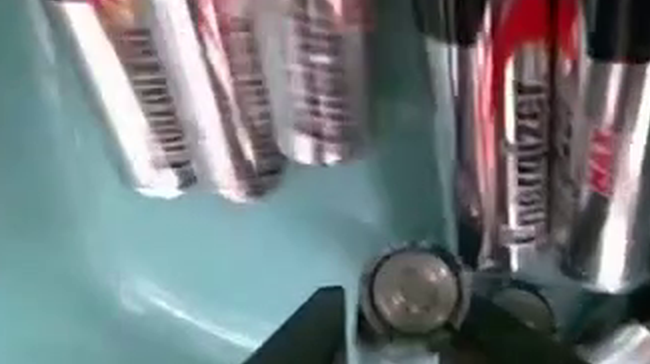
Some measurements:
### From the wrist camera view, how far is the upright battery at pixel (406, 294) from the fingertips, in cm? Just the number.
1.9

